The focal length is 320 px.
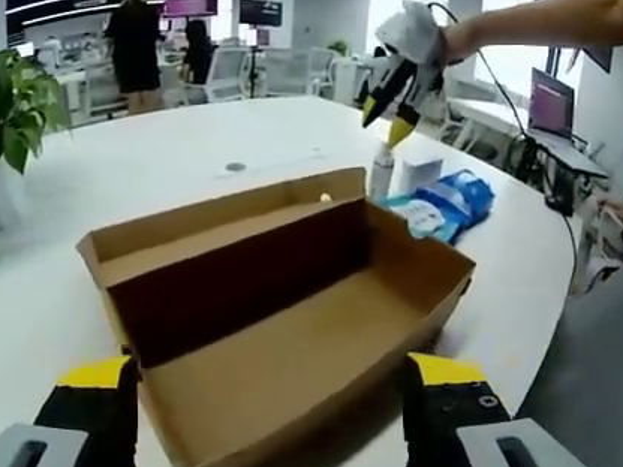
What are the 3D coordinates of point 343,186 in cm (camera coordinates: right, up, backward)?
(4.1, 5.9, -39.5)

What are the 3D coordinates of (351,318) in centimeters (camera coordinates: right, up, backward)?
(4.3, -8.9, -32.5)

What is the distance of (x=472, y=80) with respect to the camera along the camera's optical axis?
4.112 metres

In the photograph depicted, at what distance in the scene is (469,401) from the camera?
0.078m

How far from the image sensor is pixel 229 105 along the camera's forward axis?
1.043 m

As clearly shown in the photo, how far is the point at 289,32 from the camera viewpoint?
5817mm

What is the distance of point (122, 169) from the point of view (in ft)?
1.807

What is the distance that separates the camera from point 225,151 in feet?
2.183

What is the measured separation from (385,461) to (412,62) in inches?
17.75

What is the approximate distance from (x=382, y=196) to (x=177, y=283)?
35.9 cm

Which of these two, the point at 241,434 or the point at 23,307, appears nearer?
the point at 241,434

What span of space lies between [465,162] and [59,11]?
6880 millimetres

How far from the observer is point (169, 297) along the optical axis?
0.237 metres

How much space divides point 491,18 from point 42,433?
53.4cm

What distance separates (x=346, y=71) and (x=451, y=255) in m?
4.406

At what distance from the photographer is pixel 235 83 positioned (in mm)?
2692

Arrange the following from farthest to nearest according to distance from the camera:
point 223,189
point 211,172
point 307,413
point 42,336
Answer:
point 211,172, point 223,189, point 42,336, point 307,413

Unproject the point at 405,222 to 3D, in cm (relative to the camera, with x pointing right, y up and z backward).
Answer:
(10.0, 1.1, -32.8)

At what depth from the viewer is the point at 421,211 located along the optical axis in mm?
469

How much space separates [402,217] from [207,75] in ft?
8.706

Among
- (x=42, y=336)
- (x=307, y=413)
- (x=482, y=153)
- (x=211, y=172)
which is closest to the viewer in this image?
(x=307, y=413)

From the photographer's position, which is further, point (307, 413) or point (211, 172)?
point (211, 172)

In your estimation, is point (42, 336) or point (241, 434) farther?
point (42, 336)
